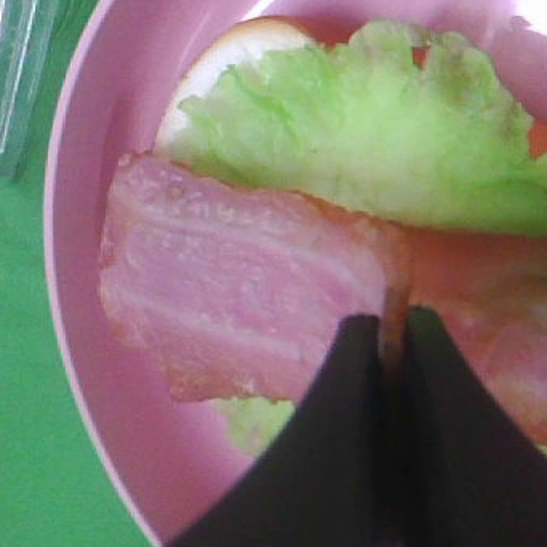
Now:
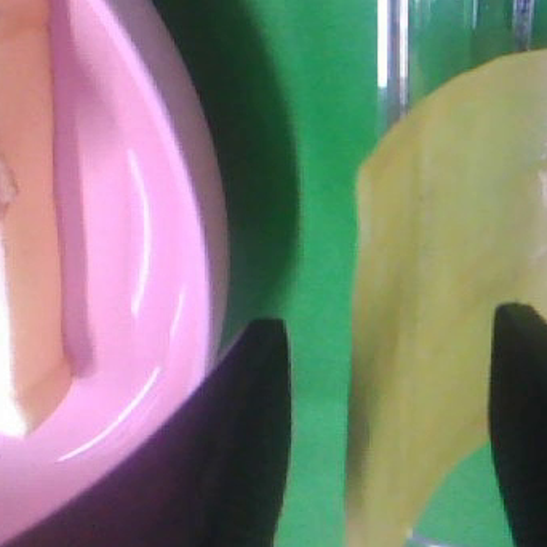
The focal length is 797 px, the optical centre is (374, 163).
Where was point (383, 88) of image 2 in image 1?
out of view
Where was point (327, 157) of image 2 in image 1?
out of view
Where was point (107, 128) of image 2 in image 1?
out of view
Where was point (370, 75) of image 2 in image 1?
out of view
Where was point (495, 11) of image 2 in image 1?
out of view
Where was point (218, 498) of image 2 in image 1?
on the gripper
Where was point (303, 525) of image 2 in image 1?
out of view
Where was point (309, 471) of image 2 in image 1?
out of view
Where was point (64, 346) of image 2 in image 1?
out of view
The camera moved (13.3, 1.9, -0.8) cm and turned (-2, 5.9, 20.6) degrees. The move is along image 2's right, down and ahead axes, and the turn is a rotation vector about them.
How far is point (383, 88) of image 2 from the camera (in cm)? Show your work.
In image 1: out of view, so can't triangulate
Estimated depth ≈ 16.7 cm
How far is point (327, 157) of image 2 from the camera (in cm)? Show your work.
In image 1: out of view, so can't triangulate
Estimated depth ≈ 17.6 cm
